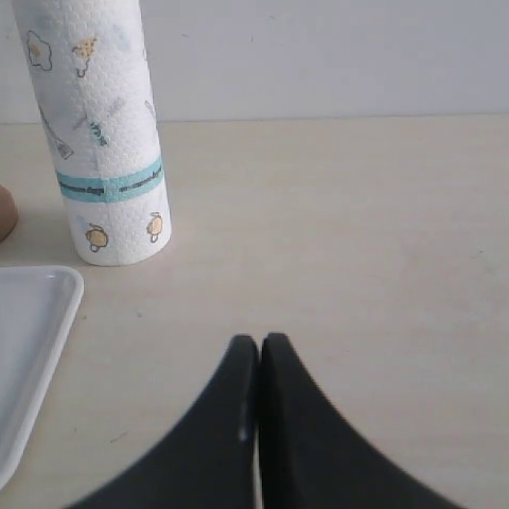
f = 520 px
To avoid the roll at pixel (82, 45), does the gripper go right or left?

right

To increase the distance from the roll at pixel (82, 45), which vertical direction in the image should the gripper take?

down

